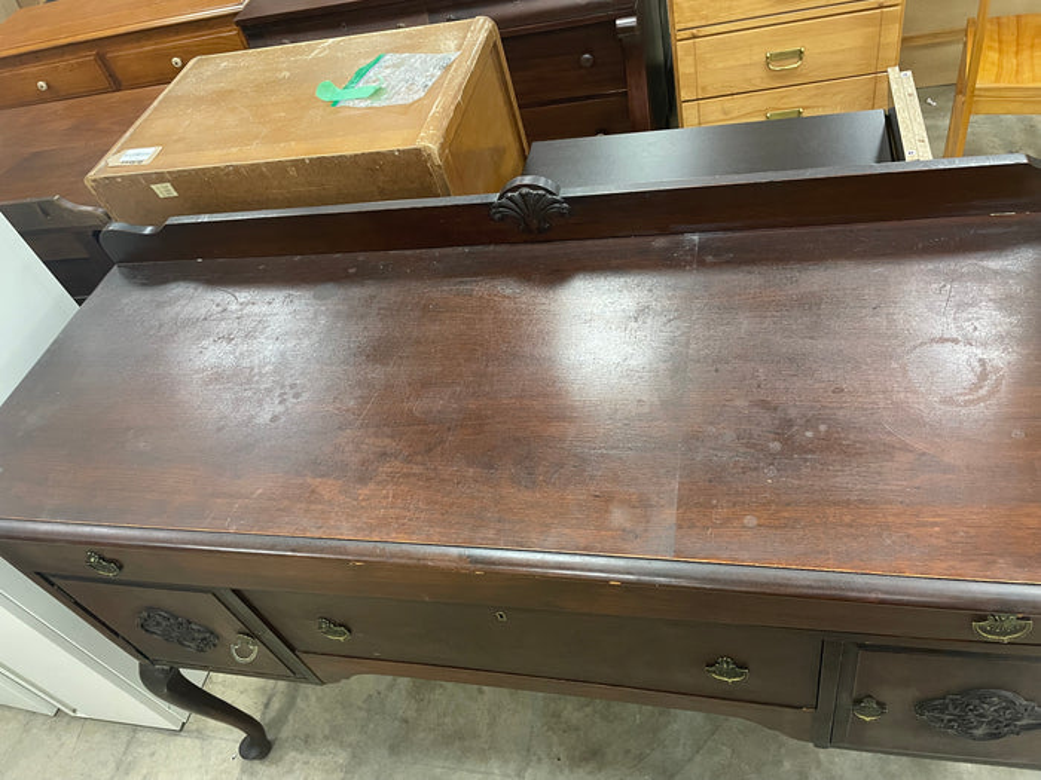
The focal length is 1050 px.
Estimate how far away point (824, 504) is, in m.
1.342
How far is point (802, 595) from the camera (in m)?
1.291
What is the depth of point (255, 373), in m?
1.686
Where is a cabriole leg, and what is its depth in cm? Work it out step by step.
Position in the image: (204, 706)
Edges: (140, 664), (269, 748)
Apparent span = sqrt((269 - 140)^2 + (748 - 664)^2) = 154 px
Actual span ≈ 29.8 cm
Distance = focal length * actual span / apparent span = 1050 * 29.8 / 154 = 203.2 cm
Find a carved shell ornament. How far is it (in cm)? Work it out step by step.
Position in the image: (530, 204)
Edges: (492, 204), (567, 204)
Apparent span = 567 - 492 = 75 px
Actual span ≈ 12.2 cm
Distance = focal length * actual span / apparent span = 1050 * 12.2 / 75 = 170.8 cm
